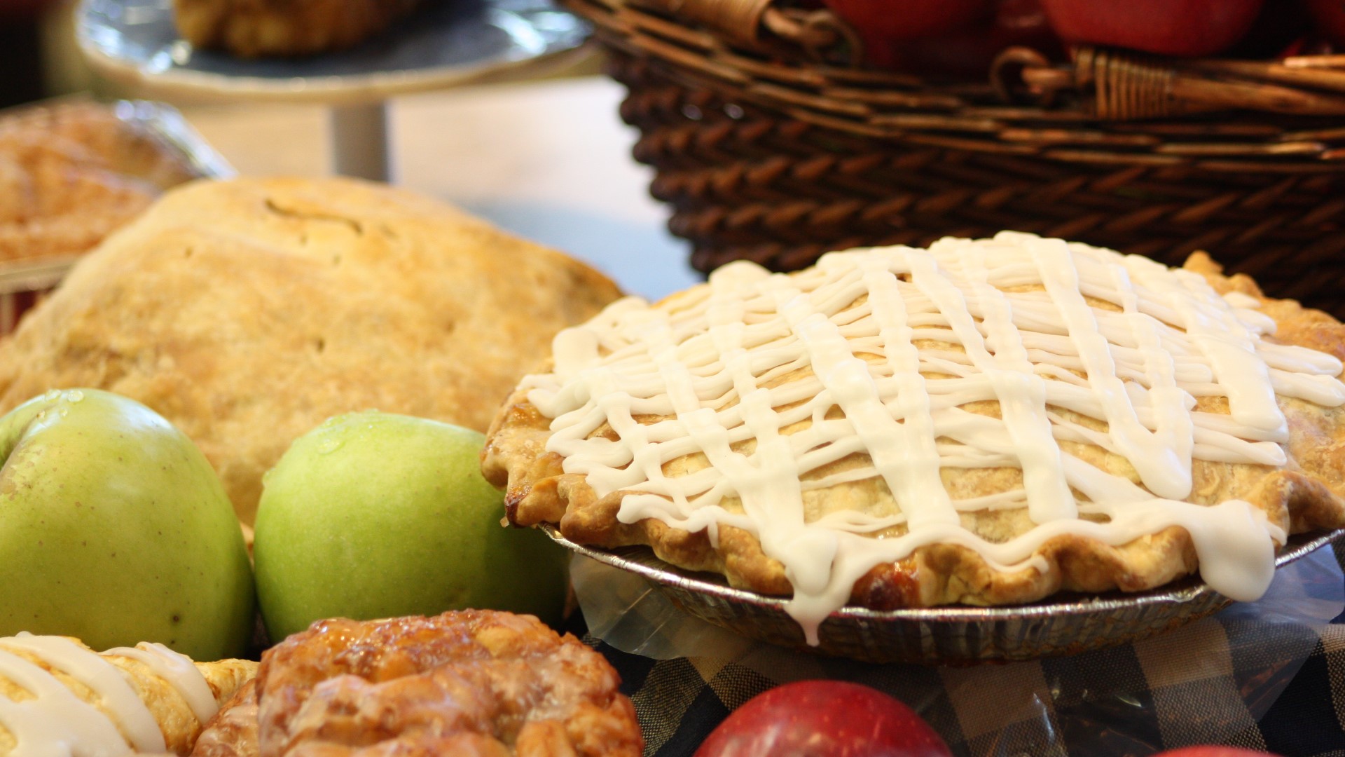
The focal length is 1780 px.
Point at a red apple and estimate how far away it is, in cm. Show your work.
Location: (1213, 752)
Endpoints: (1154, 755), (1277, 756)
Apparent size = √((1277 − 1154)² + (756 − 755)²) = 123 px
Physical size ≈ 2.8 cm
Distance from the camera = focal length × physical size / apparent size = 1780 × 2.8 / 123 = 40.5 cm
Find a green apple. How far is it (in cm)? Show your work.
Location: (393, 530)
Endpoints: (258, 511), (565, 551)
Apparent size = √((565 − 258)² + (551 − 511)²) = 310 px
Physical size ≈ 8.9 cm
Distance from the camera = focal length × physical size / apparent size = 1780 × 8.9 / 310 = 51.1 cm
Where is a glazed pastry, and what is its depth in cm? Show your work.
Location: (431, 691)
Endpoints: (221, 711), (628, 699)
Apparent size = √((628 − 221)² + (711 − 699)²) = 407 px
Physical size ≈ 9.5 cm
Distance from the camera = focal length × physical size / apparent size = 1780 × 9.5 / 407 = 41.5 cm
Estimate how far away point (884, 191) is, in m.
0.628
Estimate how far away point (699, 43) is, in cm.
64.7
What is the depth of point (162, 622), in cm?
49.5
